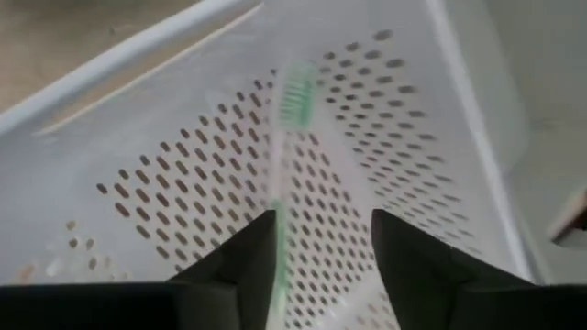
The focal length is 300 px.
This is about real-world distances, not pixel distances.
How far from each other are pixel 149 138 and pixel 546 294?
141 millimetres

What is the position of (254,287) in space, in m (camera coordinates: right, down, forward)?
(-0.010, 0.029, 0.072)

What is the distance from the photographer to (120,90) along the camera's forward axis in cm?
12.9

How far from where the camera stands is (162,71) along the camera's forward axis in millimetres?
134

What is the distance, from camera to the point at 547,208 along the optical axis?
0.20m

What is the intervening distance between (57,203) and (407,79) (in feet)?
0.48

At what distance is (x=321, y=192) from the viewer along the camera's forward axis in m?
0.17

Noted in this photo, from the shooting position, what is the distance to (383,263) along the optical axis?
94 mm

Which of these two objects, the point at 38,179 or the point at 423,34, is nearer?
the point at 423,34

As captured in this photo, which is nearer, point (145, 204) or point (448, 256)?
point (448, 256)

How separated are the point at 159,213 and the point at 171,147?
0.03 m

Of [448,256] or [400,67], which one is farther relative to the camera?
[400,67]

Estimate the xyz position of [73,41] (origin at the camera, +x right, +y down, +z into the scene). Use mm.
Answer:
(-91, -52, 120)

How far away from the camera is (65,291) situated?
0.04 meters

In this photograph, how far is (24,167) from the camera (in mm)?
119

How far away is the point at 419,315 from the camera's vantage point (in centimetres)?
7.3
